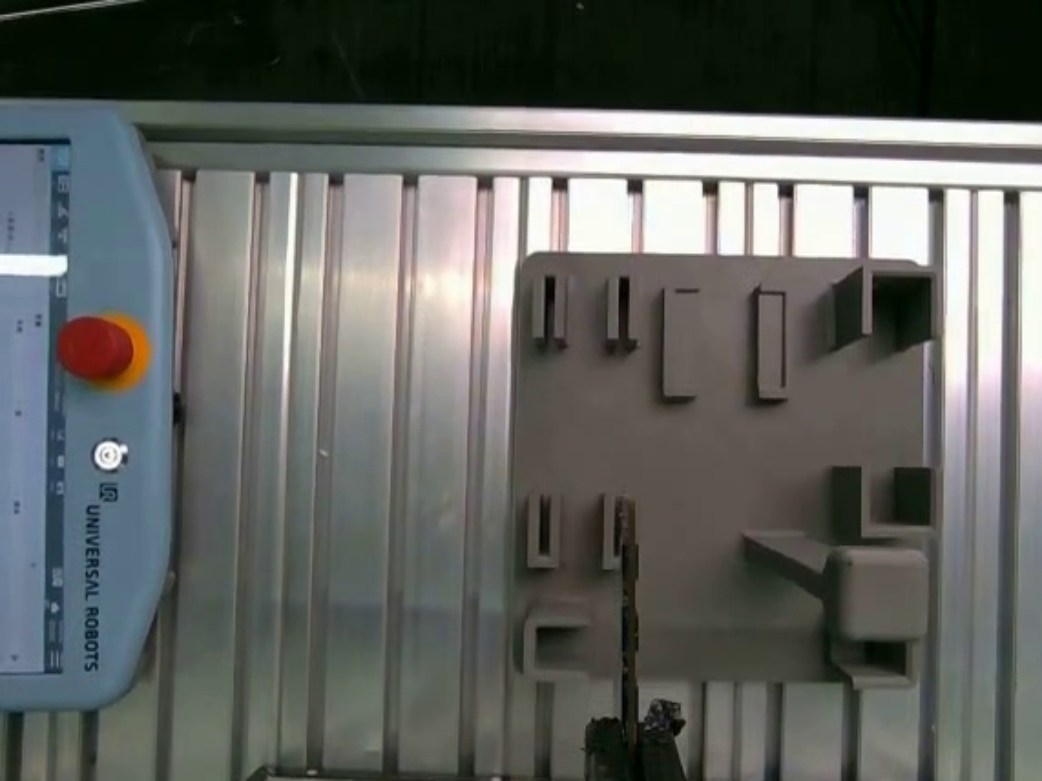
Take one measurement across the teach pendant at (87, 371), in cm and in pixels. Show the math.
Actual size ~ 29.3 cm
Opposite edges: (87, 106), (87, 710)
Size in pixels = 710 - 106 = 604 px
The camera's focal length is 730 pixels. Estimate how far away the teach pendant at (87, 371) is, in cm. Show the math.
Distance = focal length * actual size / size in pixels = 730 * 29.3 / 604 = 35.4 cm
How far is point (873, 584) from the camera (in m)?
0.23
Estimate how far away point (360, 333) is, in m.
0.38
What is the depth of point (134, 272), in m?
0.34
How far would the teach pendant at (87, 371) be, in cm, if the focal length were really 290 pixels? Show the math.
Distance = focal length * actual size / size in pixels = 290 * 29.3 / 604 = 14.1 cm
